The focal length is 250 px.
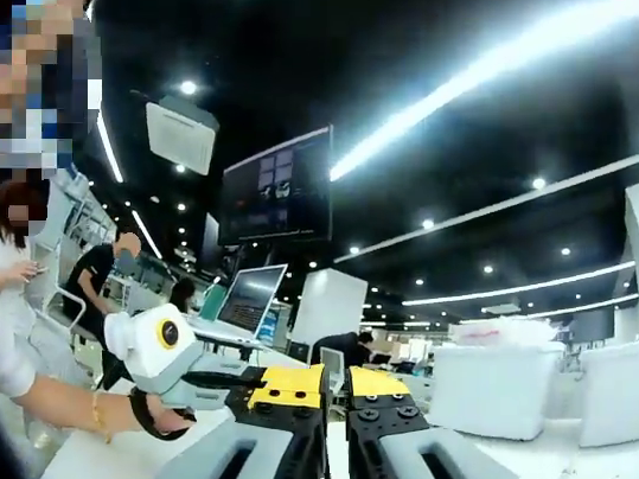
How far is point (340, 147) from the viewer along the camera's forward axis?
2.619m

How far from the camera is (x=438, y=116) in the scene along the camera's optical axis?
1.947m

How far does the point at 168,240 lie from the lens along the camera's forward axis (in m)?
5.676

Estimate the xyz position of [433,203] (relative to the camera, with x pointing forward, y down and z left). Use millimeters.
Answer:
(3076, -492, -1506)

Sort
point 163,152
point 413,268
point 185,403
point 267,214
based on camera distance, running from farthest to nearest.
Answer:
point 413,268 > point 163,152 > point 267,214 > point 185,403

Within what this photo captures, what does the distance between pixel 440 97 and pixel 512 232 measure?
2701 millimetres

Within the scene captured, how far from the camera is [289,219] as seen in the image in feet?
2.648

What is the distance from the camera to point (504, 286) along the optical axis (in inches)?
168.60

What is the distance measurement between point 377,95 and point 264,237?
178.6 centimetres

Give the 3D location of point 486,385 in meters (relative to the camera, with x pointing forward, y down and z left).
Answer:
(0.480, 0.400, -0.443)

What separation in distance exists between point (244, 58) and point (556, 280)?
6.188m

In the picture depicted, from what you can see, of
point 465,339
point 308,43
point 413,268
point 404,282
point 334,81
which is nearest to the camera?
point 465,339

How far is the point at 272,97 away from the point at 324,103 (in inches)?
20.92

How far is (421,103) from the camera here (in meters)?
1.505

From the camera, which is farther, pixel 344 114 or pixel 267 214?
pixel 344 114

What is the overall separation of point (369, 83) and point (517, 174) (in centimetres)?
190.7

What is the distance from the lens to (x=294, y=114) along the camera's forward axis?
7.632ft

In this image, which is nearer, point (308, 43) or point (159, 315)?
point (159, 315)

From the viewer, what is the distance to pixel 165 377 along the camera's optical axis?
0.534 ft

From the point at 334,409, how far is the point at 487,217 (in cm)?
337.4

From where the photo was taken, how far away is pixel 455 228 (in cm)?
333.7

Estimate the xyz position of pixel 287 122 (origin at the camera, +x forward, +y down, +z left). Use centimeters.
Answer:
(244.5, -123.5, 35.8)

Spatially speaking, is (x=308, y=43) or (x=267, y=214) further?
(x=308, y=43)
